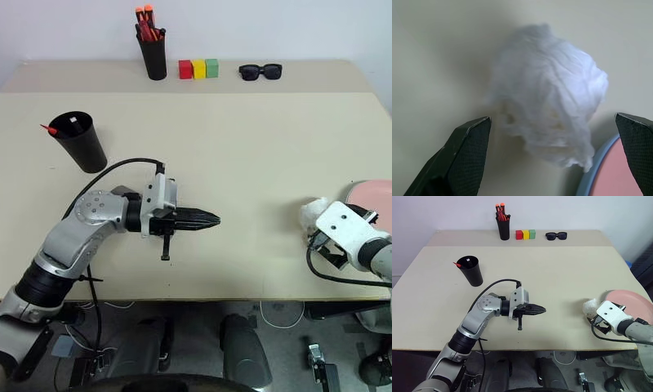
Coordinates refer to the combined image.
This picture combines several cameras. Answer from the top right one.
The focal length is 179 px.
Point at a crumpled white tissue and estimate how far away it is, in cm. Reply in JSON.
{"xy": [548, 113], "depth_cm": 8.6}
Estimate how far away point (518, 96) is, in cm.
8.9
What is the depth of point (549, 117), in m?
0.09
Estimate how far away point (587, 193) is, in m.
0.12
